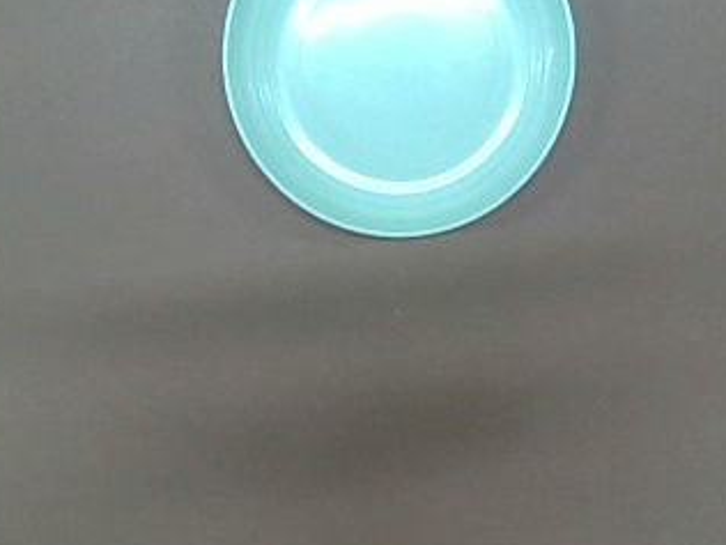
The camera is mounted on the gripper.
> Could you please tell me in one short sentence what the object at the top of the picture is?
It is a round, pale turquoise-green plate.
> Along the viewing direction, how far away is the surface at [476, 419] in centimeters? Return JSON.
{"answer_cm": 56.5}
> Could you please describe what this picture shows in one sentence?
A shiny, pale turquoise-green plate sits on a plain grey-brown surface, with its top edge cut off by the frame.
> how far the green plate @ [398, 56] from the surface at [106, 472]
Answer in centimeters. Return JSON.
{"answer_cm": 31.9}
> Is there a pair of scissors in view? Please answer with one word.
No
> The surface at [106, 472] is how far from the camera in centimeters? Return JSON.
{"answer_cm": 57.3}
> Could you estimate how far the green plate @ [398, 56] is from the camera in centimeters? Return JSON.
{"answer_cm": 51.9}
